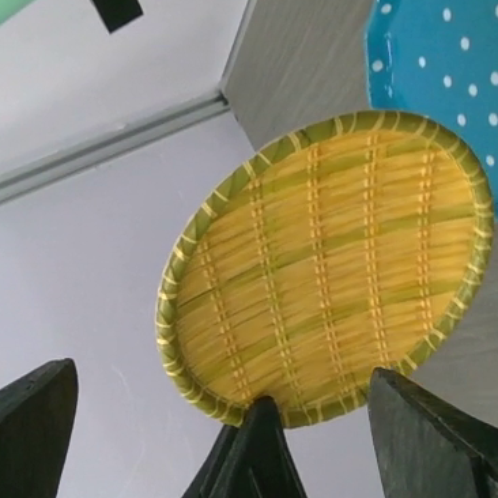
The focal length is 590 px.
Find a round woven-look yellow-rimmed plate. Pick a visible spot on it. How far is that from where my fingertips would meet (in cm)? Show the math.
Where the fingertips would meet: at (218, 374), depth ≈ 14.9 cm
Round woven-look yellow-rimmed plate: at (329, 259), depth ≈ 28.2 cm
Ahead = object depth - fingertip depth = 28.2 - 14.9 = 13.3 cm
Right of the fingertips ≈ 5.1 cm
Down from the fingertips ≈ -4.0 cm
Straight-line distance = √(ahead² + right² + down²) = √(13.3² + 5.1² + (-4.0)²) = 14.8 cm
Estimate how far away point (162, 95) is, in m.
0.802
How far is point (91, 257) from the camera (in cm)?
82.6
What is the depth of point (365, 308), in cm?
30.2
